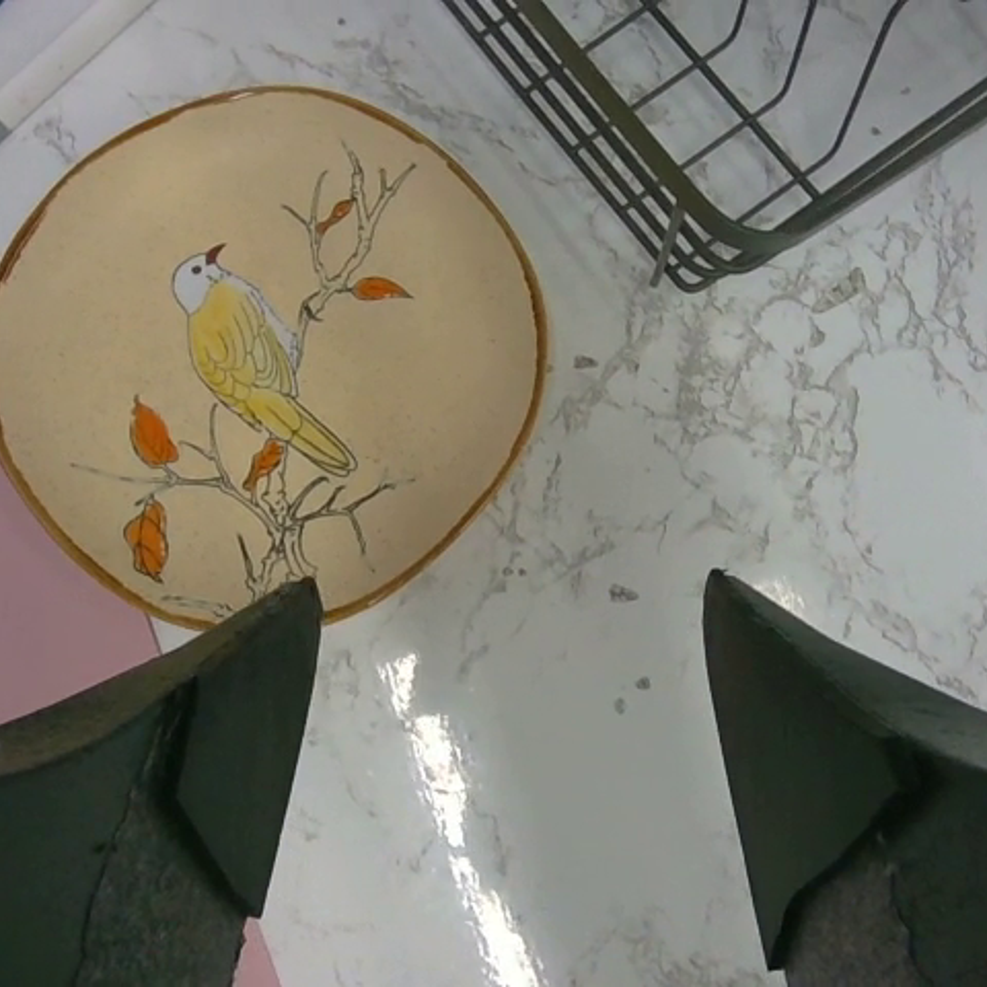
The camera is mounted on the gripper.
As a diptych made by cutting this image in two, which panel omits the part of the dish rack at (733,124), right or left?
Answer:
left
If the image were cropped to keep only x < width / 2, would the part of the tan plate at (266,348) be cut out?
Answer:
no
